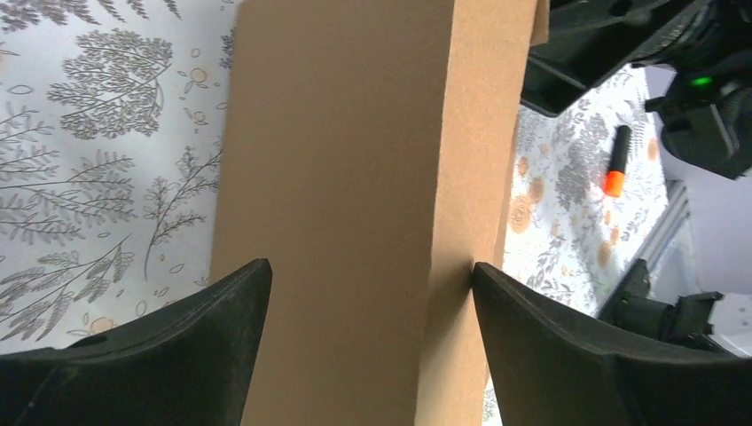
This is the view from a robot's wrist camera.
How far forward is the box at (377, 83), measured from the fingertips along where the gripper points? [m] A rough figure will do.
About 0.04 metres, forward only.
